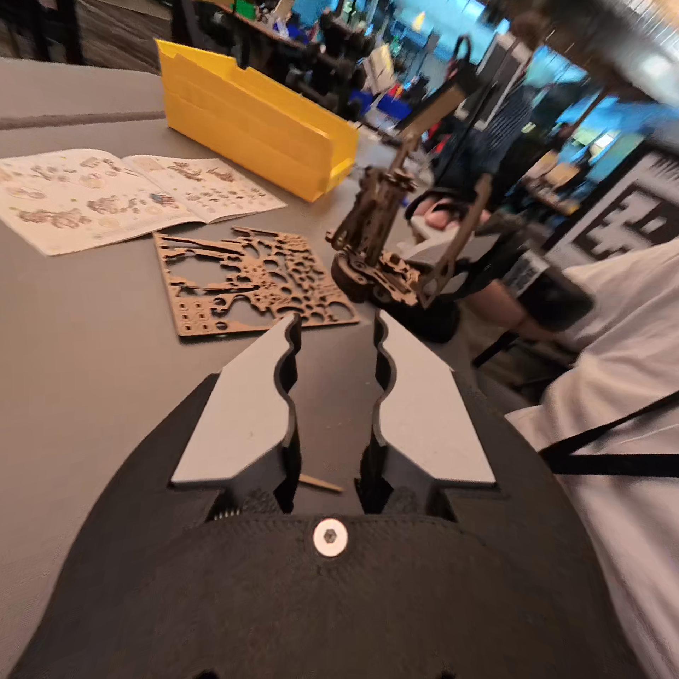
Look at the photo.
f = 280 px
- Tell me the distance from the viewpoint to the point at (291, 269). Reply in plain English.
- 0.332 m.
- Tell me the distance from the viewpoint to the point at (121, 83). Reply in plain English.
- 0.517 m.
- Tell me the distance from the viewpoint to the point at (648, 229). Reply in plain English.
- 0.574 m.
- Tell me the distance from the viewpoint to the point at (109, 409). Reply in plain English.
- 0.166 m.
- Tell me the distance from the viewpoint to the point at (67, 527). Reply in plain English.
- 0.129 m.
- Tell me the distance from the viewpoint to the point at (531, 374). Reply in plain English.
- 1.958 m.
